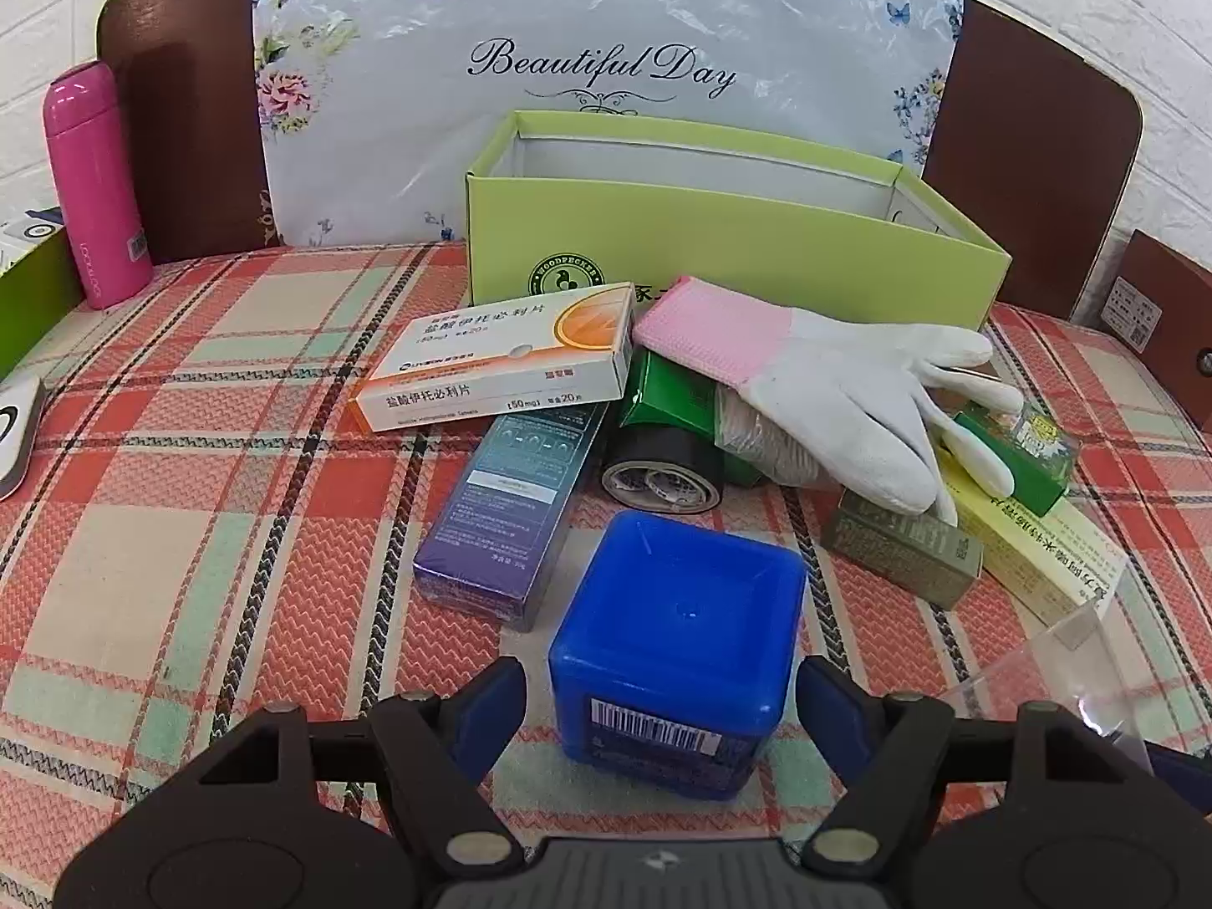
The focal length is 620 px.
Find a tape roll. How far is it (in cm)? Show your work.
Pixel: (657, 468)
Edges: (603, 464), (722, 474)
Size in pixels = √((722 - 603)² + (474 - 464)²) = 119 px
Real size ≈ 4.4 cm
Depth = focal length × real size / size in pixels = 620 × 4.4 / 119 = 22.9 cm
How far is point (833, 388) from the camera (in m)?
0.222
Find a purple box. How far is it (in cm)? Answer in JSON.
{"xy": [490, 551], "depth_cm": 19.1}
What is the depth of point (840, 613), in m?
0.217
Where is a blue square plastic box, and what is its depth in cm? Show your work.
Pixel: (670, 657)
Edges: (560, 627), (788, 684)
Size in pixels = √((788 - 560)² + (684 - 627)²) = 235 px
Real size ≈ 5.3 cm
Depth = focal length × real size / size in pixels = 620 × 5.3 / 235 = 14.0 cm
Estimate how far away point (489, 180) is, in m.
0.236
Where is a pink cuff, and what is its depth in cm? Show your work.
Pixel: (721, 333)
Edges: (649, 310), (776, 352)
Size in pixels = √((776 - 649)² + (352 - 310)²) = 134 px
Real size ≈ 5.3 cm
Depth = focal length × real size / size in pixels = 620 × 5.3 / 134 = 24.5 cm
